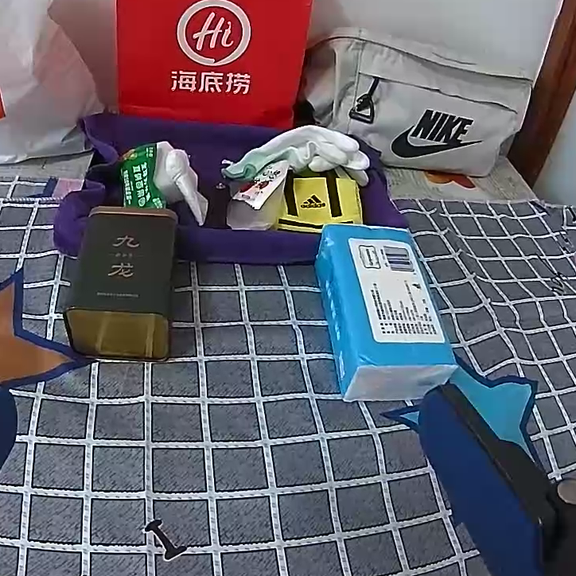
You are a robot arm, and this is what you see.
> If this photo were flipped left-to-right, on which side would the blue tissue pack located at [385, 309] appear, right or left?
left
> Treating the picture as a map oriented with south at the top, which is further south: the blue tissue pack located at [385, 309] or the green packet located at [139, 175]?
the green packet
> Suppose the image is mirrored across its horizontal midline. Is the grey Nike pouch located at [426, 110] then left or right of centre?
right
